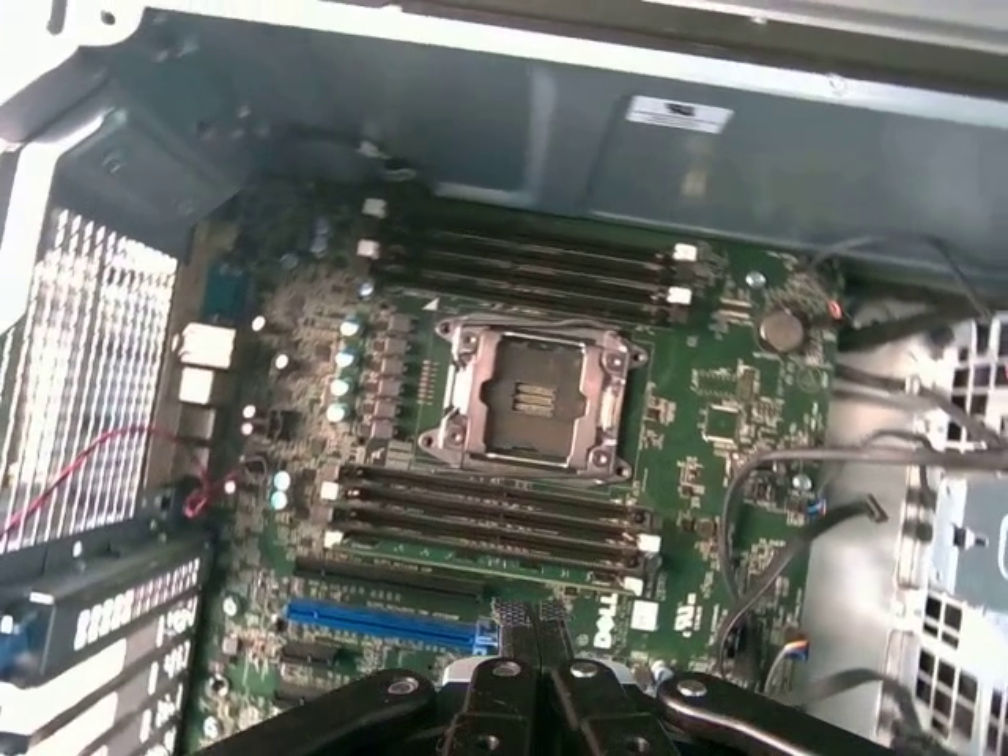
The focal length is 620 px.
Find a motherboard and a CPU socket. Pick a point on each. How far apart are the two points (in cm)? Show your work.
Motherboard: at (498, 408), depth ≈ 30.1 cm
CPU socket: at (533, 394), depth ≈ 30.2 cm
Difference in the image plane ≈ 1.8 cm
Depth difference = 30.2 − 30.1 = 0.1 cm
Distance = √(difference in the image plane² + depth difference²) = √(1.8² + 0.1²) = 1.8 cm
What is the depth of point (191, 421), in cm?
28.8
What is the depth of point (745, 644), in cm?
29.2
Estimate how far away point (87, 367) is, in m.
0.22
